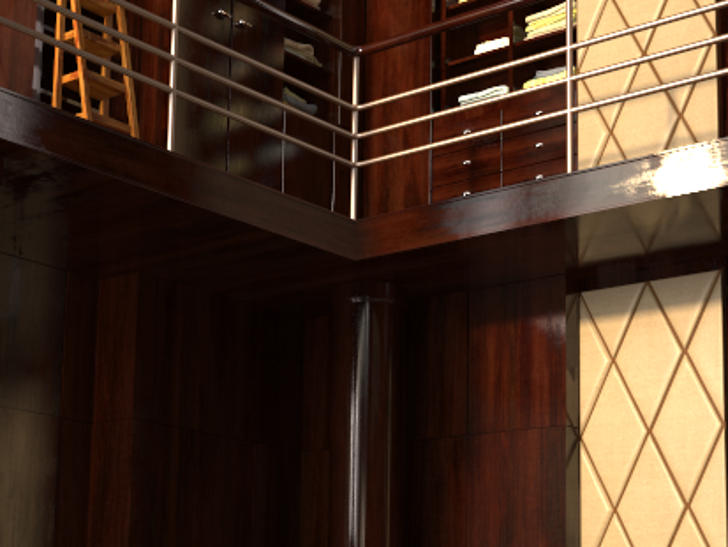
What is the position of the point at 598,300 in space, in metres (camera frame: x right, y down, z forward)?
(0.92, 0.11, 6.35)

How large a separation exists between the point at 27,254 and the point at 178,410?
90cm

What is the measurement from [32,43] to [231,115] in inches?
35.8

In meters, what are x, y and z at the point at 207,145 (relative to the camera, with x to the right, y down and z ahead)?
(-0.65, -0.53, 6.52)

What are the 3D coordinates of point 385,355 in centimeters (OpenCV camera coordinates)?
(9, 34, 646)

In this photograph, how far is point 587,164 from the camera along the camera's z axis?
6.52m

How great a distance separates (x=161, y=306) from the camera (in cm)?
643

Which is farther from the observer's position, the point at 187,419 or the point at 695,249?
the point at 187,419

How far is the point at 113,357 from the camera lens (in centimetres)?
635

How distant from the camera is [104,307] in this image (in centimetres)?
644

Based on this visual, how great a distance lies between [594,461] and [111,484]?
1912 millimetres

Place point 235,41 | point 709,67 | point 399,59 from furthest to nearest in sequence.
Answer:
point 399,59
point 235,41
point 709,67

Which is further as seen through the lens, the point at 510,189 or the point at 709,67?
the point at 709,67

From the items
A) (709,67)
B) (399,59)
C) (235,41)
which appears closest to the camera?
(709,67)

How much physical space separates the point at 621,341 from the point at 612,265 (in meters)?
0.30

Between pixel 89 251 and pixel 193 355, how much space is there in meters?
0.72

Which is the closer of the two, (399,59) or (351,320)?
(351,320)

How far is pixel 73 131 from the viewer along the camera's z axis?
5.09 metres

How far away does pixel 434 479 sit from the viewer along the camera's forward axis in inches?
257

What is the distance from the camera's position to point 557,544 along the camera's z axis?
240 inches

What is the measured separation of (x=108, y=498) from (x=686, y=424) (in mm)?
2261

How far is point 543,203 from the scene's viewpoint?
18.7 ft

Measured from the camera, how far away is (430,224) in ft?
19.7
